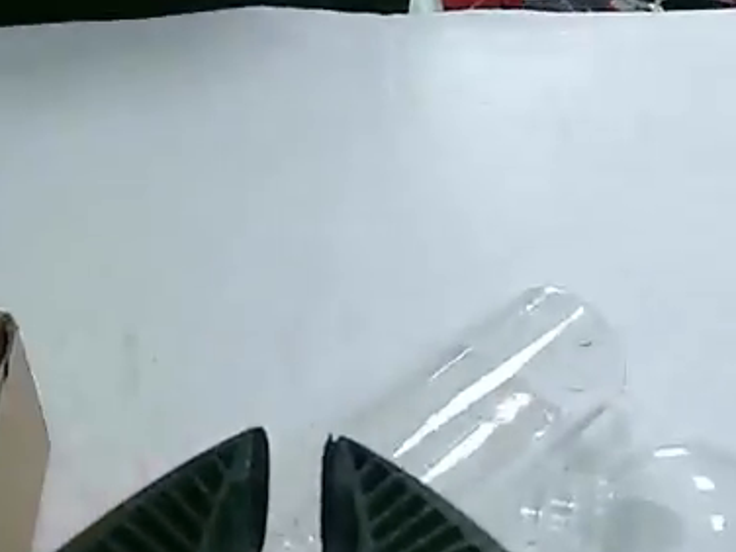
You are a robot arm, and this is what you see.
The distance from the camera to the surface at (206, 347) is 27.1 centimetres.
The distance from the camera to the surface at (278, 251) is 30.4 centimetres.
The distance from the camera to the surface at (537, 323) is 28.6 centimetres.
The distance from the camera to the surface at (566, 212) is 32.9 centimetres.
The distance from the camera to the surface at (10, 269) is 29.0 centimetres.
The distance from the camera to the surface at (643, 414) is 26.3 centimetres.
